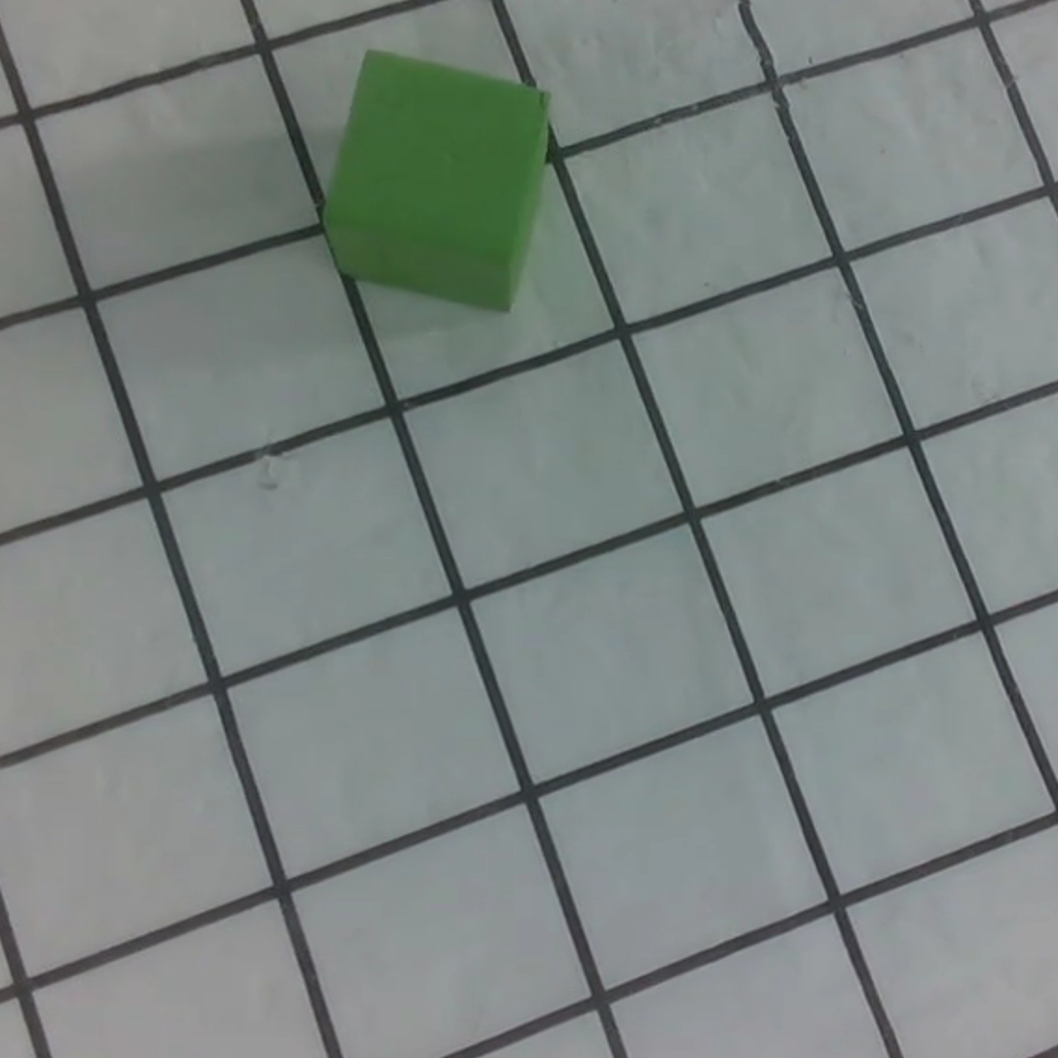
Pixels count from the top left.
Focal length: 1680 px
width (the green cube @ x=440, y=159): 3.7 cm
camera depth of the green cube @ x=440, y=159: 30.9 cm
